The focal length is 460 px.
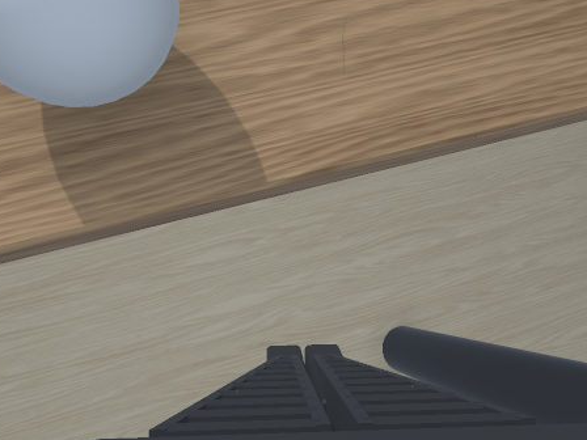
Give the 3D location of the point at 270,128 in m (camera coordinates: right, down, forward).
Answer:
(-0.009, -0.034, 0.172)

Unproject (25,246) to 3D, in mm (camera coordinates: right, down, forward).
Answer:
(-90, 9, 152)

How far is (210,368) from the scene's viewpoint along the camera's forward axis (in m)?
0.866

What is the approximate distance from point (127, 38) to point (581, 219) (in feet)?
3.816

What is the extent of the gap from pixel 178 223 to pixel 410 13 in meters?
0.758

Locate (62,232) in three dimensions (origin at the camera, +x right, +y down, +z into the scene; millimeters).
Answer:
(-78, 4, 154)

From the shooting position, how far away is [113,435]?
819 mm

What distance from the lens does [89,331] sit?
0.835 metres

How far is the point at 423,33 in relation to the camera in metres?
0.190

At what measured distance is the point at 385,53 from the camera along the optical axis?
0.609ft

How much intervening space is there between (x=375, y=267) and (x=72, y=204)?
84.1 centimetres

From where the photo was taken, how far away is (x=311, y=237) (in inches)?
36.91

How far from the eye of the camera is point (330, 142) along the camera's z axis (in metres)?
0.176

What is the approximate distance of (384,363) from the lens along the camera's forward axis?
3.051 ft

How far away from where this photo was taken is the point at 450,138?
185 millimetres
